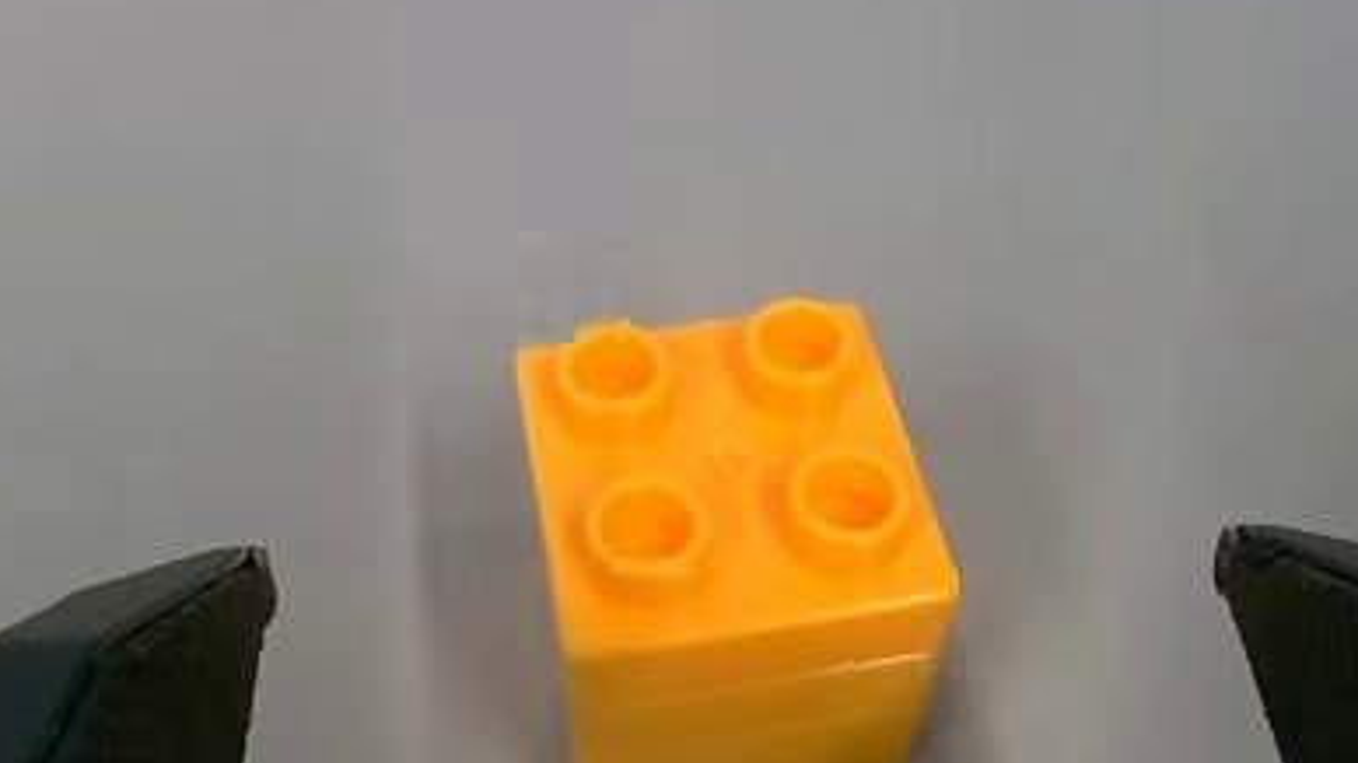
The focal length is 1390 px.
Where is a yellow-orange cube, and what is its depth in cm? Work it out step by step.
Pixel: (750, 565)
Opposite edges: (555, 585), (939, 529)
Apparent size = √((939 − 555)² + (585 − 529)²) = 388 px
Real size ≈ 3.2 cm
Distance from the camera = focal length × real size ÷ apparent size = 1390 × 3.2 ÷ 388 = 11.5 cm
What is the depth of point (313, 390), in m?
0.163
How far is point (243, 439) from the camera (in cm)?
15.9
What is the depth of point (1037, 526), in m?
0.150
